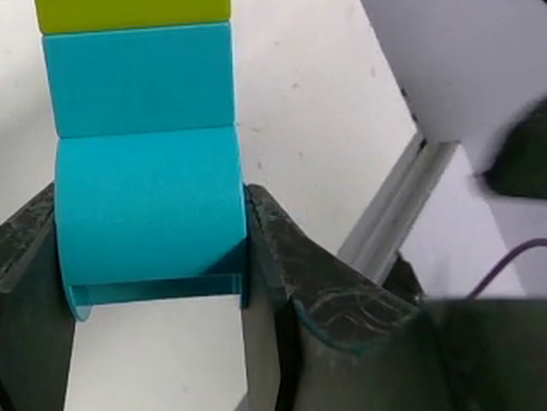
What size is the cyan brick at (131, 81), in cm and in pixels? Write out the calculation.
Actual size ~ 3.1 cm
Opposite edges: (50, 87), (230, 74)
Size in pixels = sqrt((230 - 50)**2 + (87 - 74)**2) = 180 px
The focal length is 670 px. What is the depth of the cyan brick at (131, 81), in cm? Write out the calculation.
Depth = focal length * actual size / size in pixels = 670 * 3.1 / 180 = 11.5 cm
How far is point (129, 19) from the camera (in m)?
0.110
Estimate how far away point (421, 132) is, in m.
0.698
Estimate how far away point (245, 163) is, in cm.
47.6
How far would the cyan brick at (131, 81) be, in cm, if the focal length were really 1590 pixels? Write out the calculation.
Depth = focal length * actual size / size in pixels = 1590 * 3.1 / 180 = 27.4 cm
